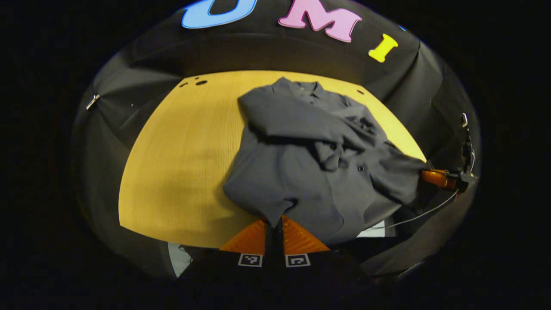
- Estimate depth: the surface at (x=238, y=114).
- 34.6 cm.
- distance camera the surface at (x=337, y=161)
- 24.6 cm.
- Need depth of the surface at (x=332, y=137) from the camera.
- 25.8 cm.
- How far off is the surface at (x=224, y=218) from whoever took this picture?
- 19.7 cm.
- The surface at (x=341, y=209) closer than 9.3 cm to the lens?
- No.
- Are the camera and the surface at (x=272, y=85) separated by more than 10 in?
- Yes.
